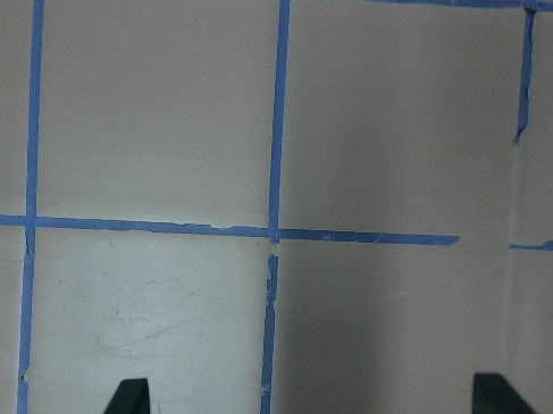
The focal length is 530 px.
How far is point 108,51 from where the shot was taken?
51.2cm

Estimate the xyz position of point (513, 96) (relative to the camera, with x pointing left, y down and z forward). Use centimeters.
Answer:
(-23.7, -11.0, 52.9)

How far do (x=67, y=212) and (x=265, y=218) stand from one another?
0.639 ft

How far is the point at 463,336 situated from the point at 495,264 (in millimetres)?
79

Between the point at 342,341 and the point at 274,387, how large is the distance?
82mm

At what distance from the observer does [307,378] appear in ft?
1.743

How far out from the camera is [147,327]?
523mm

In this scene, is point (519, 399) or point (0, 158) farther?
point (0, 158)

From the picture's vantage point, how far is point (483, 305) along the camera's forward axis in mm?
536

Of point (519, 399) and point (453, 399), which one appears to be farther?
point (453, 399)

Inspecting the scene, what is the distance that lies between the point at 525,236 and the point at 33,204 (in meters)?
0.491

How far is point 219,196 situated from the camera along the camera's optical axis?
1.710ft

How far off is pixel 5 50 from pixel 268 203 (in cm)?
29.8

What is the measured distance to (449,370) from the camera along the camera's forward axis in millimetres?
537

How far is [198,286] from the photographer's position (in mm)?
524

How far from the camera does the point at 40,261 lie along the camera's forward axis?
0.516m

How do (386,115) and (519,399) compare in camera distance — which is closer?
(519,399)

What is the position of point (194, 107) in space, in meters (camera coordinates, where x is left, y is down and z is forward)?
(0.081, -0.099, 0.517)

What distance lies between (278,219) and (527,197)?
25.1 centimetres

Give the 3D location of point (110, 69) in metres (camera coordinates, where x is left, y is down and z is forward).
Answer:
(0.163, -0.135, 0.512)

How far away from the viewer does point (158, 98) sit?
0.515m
